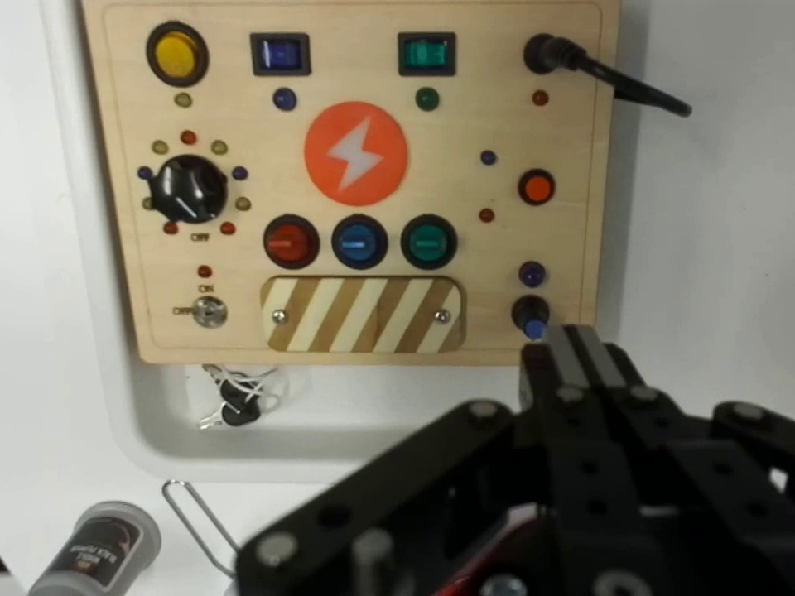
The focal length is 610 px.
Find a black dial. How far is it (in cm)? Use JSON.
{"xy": [189, 189], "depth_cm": 23.9}
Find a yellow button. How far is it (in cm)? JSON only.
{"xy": [175, 55], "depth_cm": 23.3}
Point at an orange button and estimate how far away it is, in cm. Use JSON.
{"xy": [537, 188], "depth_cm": 24.2}
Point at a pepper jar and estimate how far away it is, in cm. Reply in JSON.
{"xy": [98, 550], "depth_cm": 30.0}
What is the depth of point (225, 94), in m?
0.239
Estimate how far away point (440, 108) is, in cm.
23.6
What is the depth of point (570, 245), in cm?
25.0
